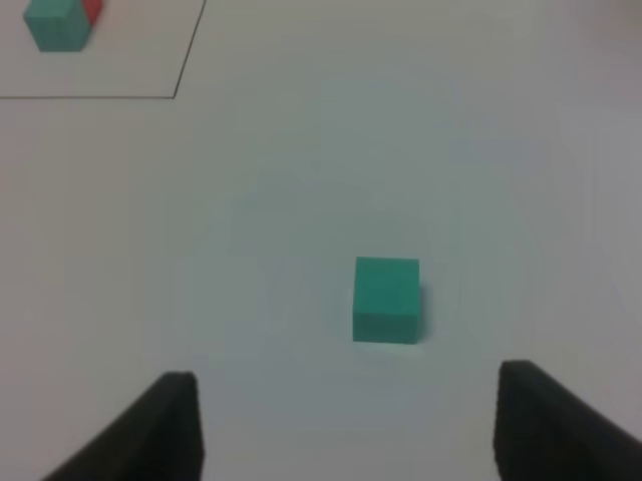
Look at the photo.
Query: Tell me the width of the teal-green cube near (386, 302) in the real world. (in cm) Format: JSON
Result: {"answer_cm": 4.1}
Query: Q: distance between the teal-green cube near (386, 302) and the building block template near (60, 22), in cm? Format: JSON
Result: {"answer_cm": 41.0}
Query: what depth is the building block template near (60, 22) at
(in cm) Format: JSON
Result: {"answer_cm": 56.0}
